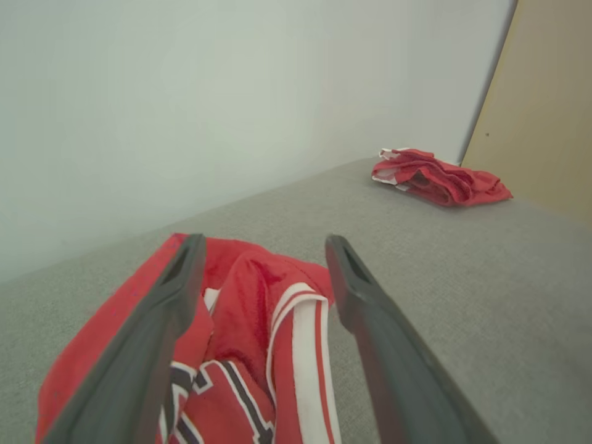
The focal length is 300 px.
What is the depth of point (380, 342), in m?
0.067
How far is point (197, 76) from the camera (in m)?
0.476
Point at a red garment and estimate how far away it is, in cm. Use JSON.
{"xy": [452, 185], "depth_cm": 38.4}
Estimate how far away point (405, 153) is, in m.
0.428
